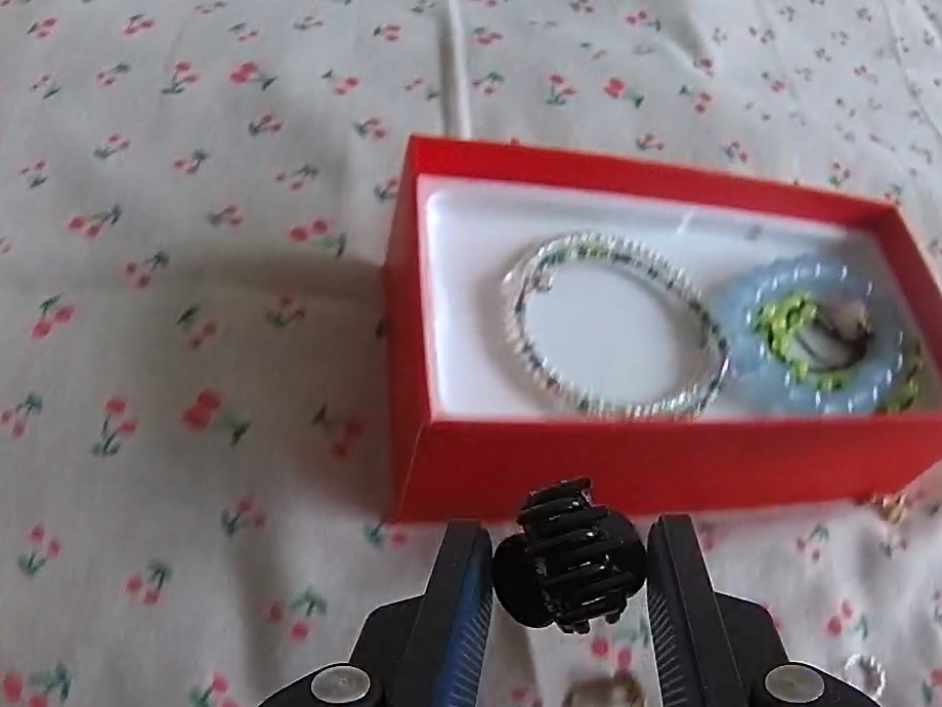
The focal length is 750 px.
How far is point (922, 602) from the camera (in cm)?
22.7
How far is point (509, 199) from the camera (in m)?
0.222
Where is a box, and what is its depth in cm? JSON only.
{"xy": [476, 437], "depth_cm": 16.2}
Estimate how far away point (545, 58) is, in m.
0.320
